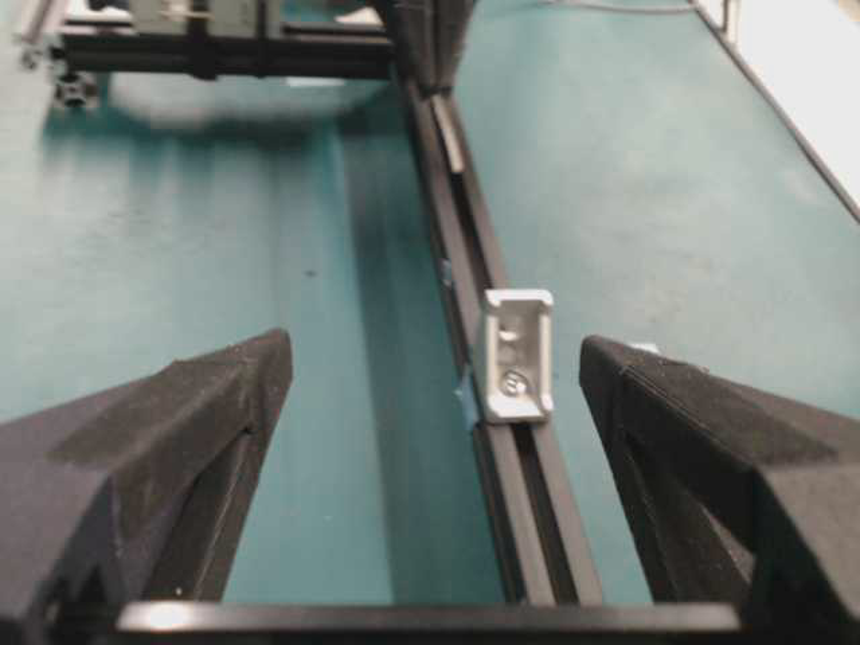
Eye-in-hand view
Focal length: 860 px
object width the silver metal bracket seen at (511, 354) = 2.3cm
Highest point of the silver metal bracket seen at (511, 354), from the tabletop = 6.3cm
